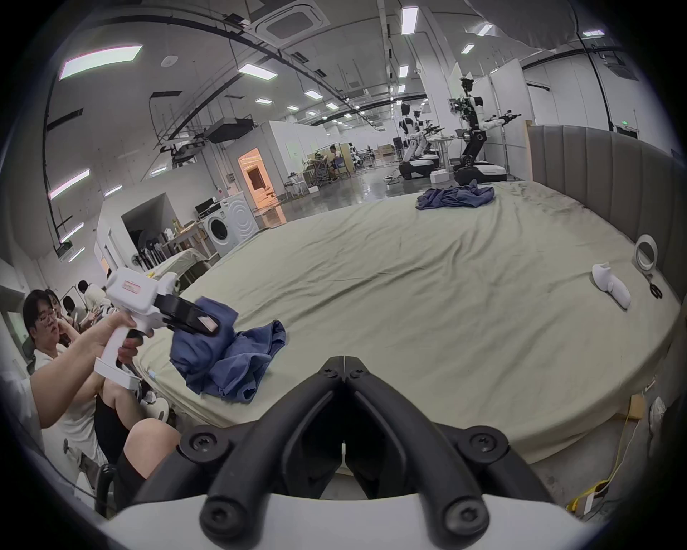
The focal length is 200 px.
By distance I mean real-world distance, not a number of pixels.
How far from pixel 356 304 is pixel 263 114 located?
8.83 metres

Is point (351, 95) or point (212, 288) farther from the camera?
point (351, 95)

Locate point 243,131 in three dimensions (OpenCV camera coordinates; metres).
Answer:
(-3.661, -5.275, 5.640)

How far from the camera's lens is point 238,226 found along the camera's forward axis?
9.083ft

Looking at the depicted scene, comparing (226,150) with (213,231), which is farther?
(226,150)

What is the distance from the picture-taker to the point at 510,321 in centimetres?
25.3

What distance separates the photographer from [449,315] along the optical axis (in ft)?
1.02

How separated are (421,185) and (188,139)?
7402 mm

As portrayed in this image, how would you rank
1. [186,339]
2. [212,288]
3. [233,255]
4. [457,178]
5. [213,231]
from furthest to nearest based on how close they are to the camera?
1. [213,231]
2. [457,178]
3. [233,255]
4. [212,288]
5. [186,339]

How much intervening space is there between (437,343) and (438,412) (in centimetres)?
10.8

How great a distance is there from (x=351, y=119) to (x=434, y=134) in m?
4.59

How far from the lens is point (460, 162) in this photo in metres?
2.11

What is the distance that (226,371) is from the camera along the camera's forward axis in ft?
0.90

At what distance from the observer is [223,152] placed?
6128 millimetres

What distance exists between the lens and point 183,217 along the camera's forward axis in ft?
18.14

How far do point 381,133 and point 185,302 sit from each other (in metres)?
8.12

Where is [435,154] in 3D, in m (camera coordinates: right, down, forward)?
(2.145, -2.813, 3.887)

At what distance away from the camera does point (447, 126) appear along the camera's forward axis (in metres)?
4.21

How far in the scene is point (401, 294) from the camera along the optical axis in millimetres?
394

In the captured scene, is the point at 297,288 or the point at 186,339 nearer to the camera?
the point at 186,339

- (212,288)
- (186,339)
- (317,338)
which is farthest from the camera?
(212,288)

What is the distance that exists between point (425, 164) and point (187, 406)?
14.422ft

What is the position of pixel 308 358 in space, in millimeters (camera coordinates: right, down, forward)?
(-60, 141, 328)
